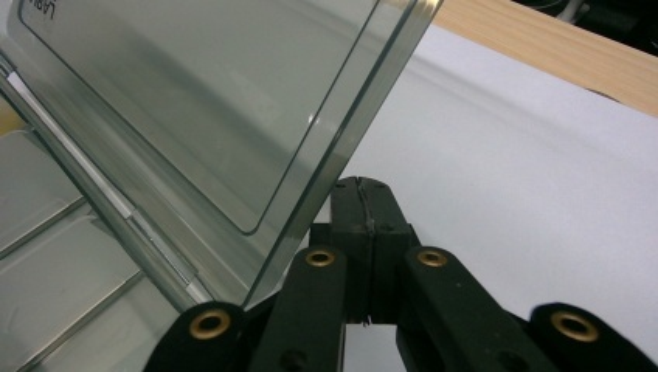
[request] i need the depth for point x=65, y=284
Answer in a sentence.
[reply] In this image, the depth of point x=65, y=284 is roughly 127 mm.
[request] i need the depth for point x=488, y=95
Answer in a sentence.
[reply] In this image, the depth of point x=488, y=95 is roughly 177 mm.
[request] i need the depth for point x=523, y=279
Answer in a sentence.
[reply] In this image, the depth of point x=523, y=279 is roughly 126 mm.
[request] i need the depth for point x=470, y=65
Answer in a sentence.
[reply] In this image, the depth of point x=470, y=65 is roughly 190 mm.
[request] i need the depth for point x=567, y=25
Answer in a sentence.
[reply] In this image, the depth of point x=567, y=25 is roughly 247 mm.
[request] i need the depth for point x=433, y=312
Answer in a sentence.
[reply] In this image, the depth of point x=433, y=312 is roughly 57 mm.
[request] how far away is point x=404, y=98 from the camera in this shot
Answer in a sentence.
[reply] In this image, the depth of point x=404, y=98 is roughly 178 mm.
